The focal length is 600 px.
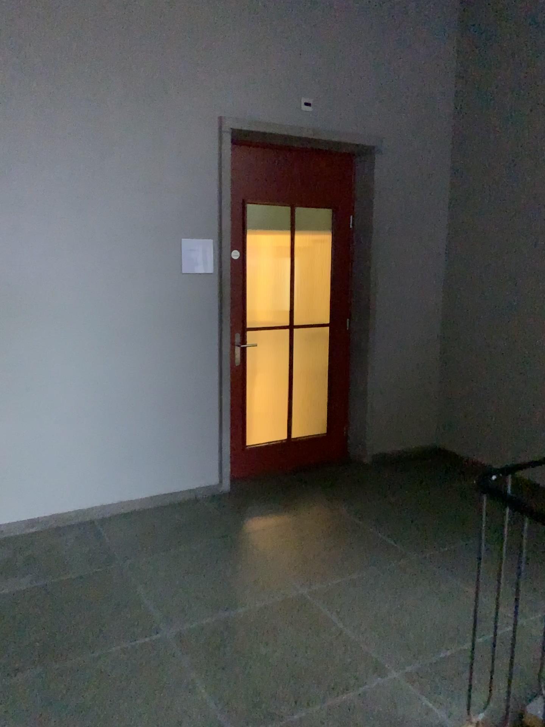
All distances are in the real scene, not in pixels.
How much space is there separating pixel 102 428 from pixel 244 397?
1.07 m

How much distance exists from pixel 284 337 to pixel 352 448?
3.40 feet

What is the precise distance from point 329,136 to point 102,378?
7.36 ft

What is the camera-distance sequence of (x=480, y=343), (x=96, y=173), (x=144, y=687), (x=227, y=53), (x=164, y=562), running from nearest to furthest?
(x=144, y=687)
(x=164, y=562)
(x=96, y=173)
(x=227, y=53)
(x=480, y=343)

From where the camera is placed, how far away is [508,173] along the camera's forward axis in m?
4.23

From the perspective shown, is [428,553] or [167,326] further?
[167,326]

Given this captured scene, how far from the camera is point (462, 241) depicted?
15.3 ft

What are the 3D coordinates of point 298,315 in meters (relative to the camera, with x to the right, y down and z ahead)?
(0.20, -0.30, 4.45)

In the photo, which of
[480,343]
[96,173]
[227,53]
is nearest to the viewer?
[96,173]

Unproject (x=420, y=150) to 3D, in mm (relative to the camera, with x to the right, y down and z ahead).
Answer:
(1127, -1552, 4578)

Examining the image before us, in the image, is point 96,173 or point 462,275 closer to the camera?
point 96,173

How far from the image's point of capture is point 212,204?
12.6 ft

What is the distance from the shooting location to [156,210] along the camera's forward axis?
12.0ft

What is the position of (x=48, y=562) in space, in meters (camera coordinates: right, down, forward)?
(-1.15, 1.07, 3.12)

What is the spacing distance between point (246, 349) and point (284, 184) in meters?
1.19

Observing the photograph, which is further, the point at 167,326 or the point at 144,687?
the point at 167,326

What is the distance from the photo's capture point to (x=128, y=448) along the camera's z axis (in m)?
3.77

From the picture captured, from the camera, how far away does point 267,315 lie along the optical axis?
4.32 meters

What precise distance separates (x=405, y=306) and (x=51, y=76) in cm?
292

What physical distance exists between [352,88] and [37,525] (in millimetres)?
3509

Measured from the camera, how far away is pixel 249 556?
10.6 feet

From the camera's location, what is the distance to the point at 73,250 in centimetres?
344

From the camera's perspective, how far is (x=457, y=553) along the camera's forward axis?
3279mm
